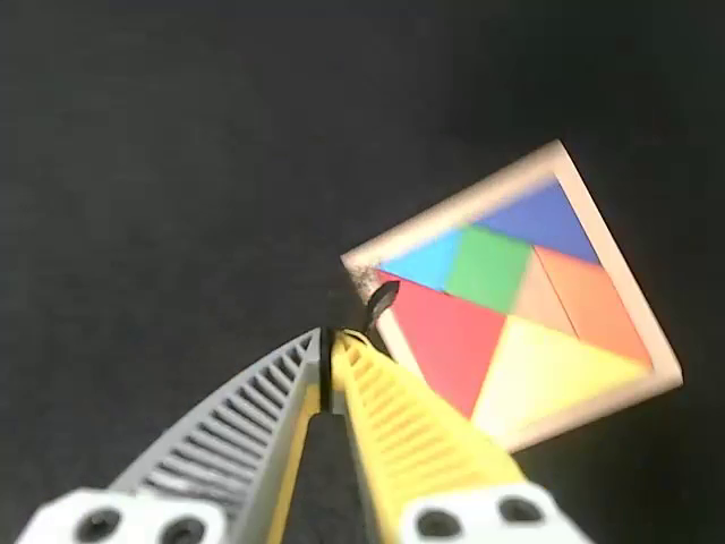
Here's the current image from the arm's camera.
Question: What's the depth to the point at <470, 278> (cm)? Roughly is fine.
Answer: It's 26 cm away.

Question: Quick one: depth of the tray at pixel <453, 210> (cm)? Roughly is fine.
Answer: 26 cm.

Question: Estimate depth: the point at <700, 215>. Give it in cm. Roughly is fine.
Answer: Estimated at 24 cm.

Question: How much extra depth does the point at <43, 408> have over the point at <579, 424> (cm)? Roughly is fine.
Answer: 5 cm more distance.

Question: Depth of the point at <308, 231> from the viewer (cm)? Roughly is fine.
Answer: About 28 cm from the camera.

